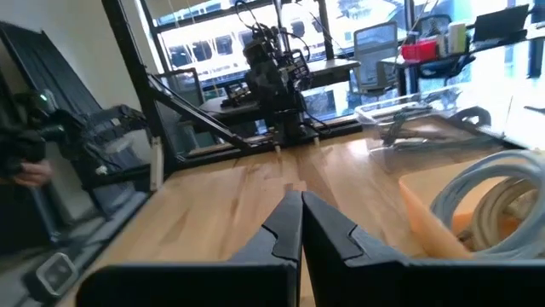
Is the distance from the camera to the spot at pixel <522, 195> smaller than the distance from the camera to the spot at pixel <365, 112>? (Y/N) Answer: Y
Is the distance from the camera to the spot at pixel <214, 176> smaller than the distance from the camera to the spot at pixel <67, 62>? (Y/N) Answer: Y
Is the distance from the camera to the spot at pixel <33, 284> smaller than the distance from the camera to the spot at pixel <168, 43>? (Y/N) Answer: Y
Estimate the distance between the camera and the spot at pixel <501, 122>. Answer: Approximately 54.7 cm
